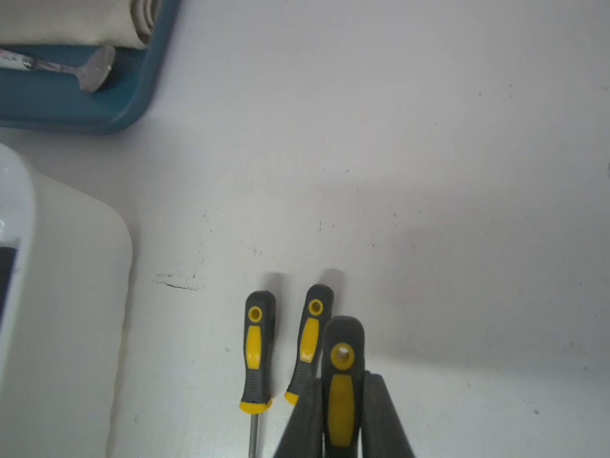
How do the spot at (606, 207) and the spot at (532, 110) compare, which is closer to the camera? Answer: the spot at (606, 207)
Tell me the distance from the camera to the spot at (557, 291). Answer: 13.7 centimetres
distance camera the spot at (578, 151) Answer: 15.2 centimetres
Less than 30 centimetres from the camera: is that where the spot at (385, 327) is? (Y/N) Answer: Y
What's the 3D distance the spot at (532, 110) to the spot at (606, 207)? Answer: 7.2 centimetres
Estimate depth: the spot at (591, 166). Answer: 14.9 centimetres
